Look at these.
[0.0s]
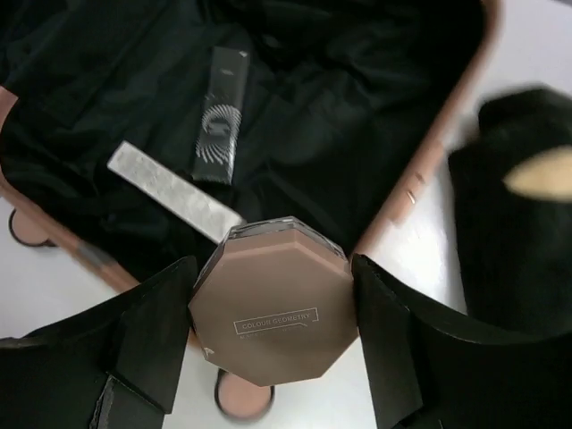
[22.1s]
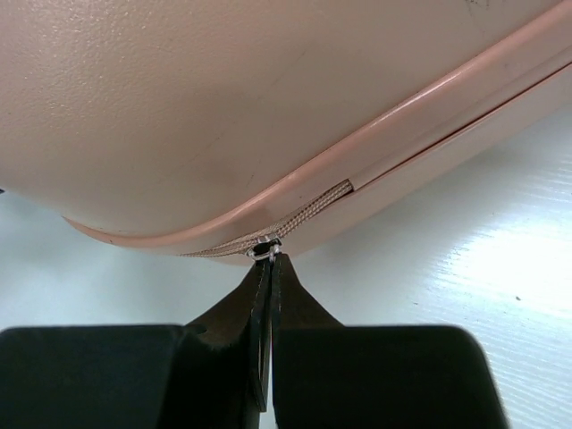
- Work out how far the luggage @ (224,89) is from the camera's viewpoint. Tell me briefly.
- Somewhere near 9.0 cm.
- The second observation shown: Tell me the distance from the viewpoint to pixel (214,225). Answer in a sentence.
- It's roughly 12.2 cm from the lens.
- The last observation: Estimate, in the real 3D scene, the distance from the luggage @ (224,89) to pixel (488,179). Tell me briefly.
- ~21.4 cm
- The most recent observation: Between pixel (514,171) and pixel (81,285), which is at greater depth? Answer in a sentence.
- Pixel (81,285) is further away.
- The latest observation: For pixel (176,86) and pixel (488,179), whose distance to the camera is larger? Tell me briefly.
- Pixel (488,179), by depth.
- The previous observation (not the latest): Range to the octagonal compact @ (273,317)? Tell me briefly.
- About 13.0 cm.
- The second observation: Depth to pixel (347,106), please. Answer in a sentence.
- The camera is 9.9 cm from pixel (347,106).
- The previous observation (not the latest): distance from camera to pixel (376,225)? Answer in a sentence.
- The depth is 27.5 cm.
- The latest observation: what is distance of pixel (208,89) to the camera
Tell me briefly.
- Depth: 8.9 cm.
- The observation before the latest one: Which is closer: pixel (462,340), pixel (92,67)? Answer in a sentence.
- Pixel (462,340) is closest.
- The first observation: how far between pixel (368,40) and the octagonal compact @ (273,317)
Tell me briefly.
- Just about 36.3 cm.
